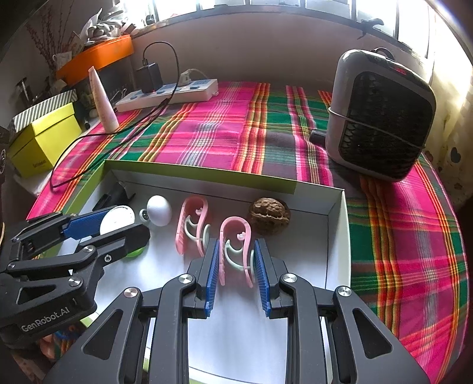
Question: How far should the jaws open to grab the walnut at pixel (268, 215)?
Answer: approximately 2.9 cm

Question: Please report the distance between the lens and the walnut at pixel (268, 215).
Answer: approximately 12.2 cm

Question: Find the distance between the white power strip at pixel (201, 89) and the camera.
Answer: approximately 29.5 cm

